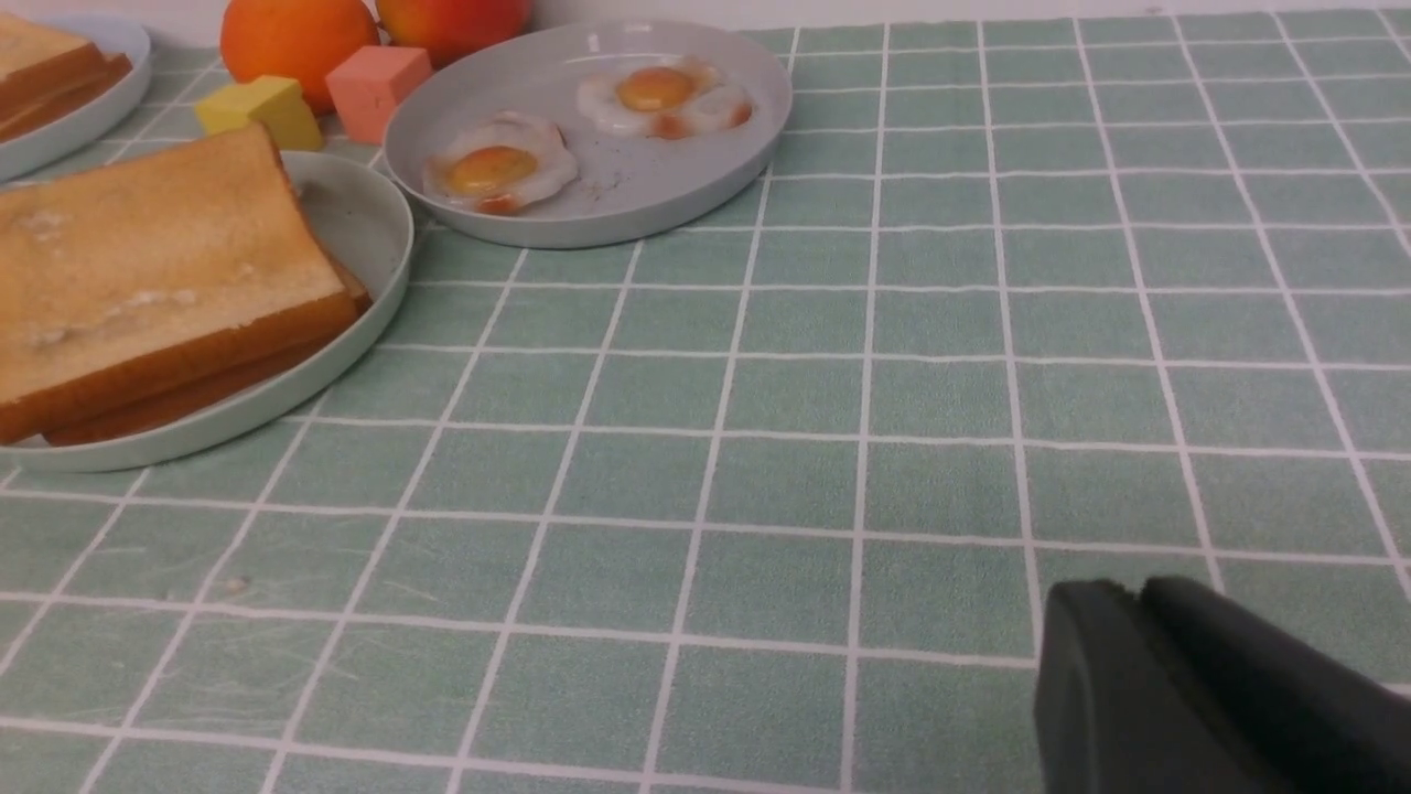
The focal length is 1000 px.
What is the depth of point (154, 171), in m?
0.384
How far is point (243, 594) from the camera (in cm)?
29.9
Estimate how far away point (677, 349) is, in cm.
36.1
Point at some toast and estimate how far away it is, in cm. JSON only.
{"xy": [169, 277], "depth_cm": 35.0}
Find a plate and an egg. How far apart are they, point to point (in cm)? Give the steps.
Plate: pixel (654, 180), depth ≈ 44.2 cm
Egg: pixel (668, 100), depth ≈ 48.2 cm
Offset in the image plane ≈ 4.8 cm
Depth offset = 48.2 - 44.2 = 4.0 cm
Total distance = sqrt(offset in the image plane^2 + depth offset^2) = sqrt(4.8^2 + 4.0^2) = 6.2 cm
